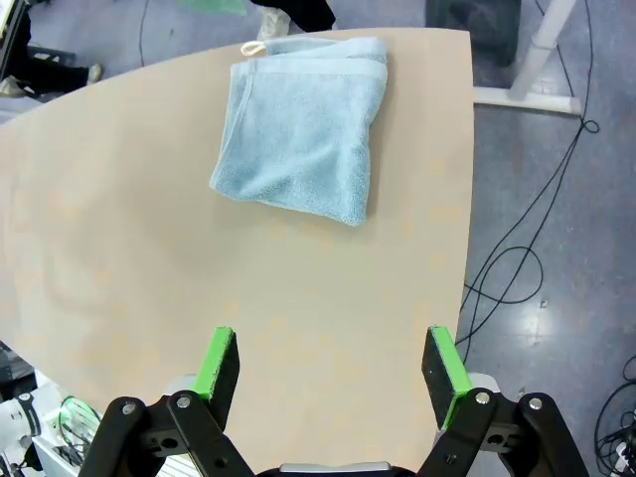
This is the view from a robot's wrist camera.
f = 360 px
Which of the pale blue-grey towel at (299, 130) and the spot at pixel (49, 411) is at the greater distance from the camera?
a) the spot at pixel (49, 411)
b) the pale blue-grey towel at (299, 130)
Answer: a) the spot at pixel (49, 411)
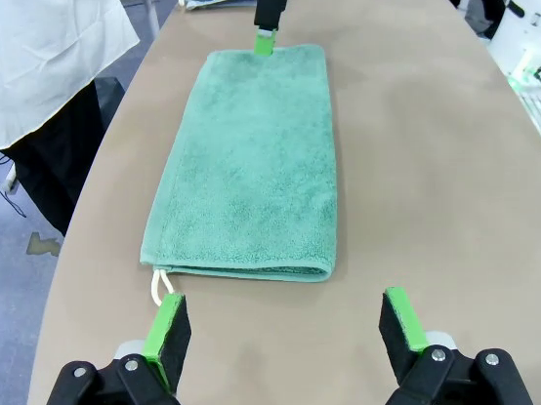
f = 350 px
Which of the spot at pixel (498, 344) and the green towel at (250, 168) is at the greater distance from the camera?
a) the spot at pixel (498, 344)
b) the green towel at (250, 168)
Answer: b) the green towel at (250, 168)
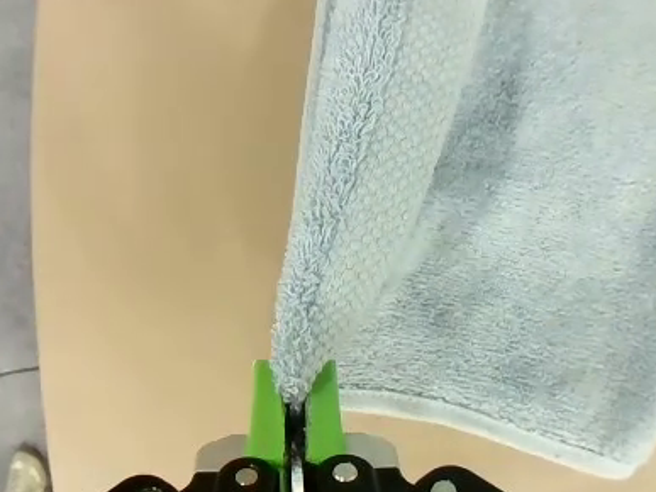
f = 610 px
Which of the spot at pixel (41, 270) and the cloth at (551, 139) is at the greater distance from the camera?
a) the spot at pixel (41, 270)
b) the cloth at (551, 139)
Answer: a) the spot at pixel (41, 270)
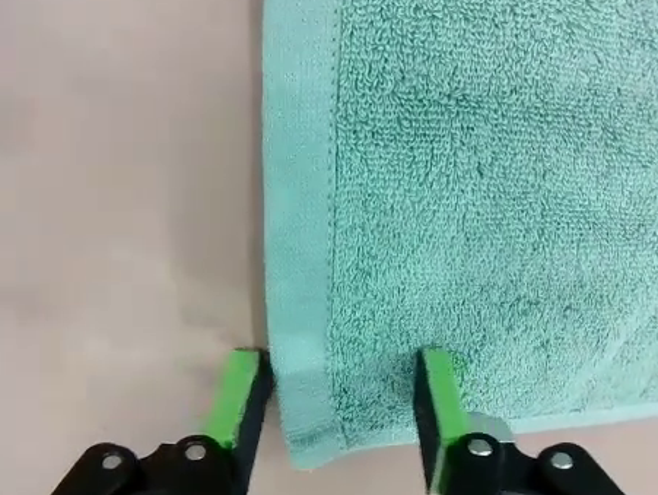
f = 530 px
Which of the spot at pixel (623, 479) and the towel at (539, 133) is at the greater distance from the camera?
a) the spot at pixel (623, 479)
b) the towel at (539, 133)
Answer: a) the spot at pixel (623, 479)
